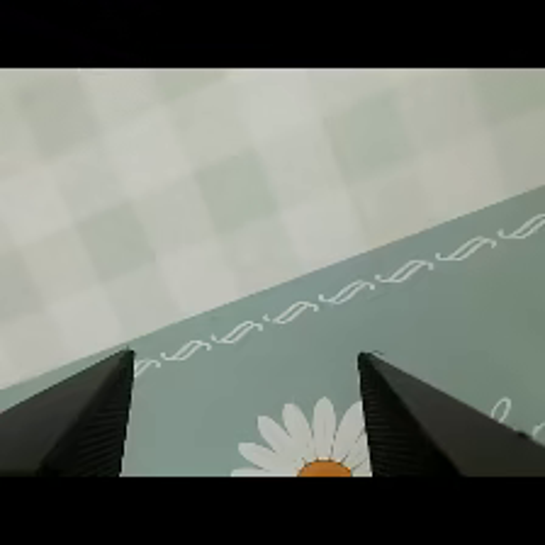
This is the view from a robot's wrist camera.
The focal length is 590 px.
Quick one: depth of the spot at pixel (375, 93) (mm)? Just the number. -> 313
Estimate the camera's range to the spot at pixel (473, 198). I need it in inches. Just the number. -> 12.7
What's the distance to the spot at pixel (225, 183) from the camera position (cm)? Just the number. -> 33.5
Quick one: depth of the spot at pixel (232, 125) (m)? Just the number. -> 0.326
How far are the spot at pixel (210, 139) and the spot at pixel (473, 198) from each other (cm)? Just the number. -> 15.0
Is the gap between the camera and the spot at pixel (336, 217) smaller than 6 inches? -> no
